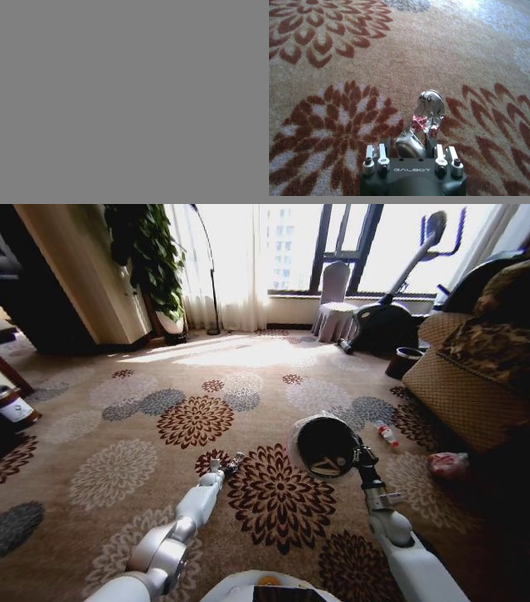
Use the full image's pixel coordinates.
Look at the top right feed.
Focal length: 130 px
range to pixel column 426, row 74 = 34.9 cm
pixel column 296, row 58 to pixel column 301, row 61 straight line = 1.6 cm
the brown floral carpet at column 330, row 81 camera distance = 27.7 cm
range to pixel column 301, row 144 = 20.0 cm
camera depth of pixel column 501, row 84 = 38.5 cm
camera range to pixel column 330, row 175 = 18.5 cm
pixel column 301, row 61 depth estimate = 29.4 cm
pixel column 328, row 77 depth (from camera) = 28.3 cm
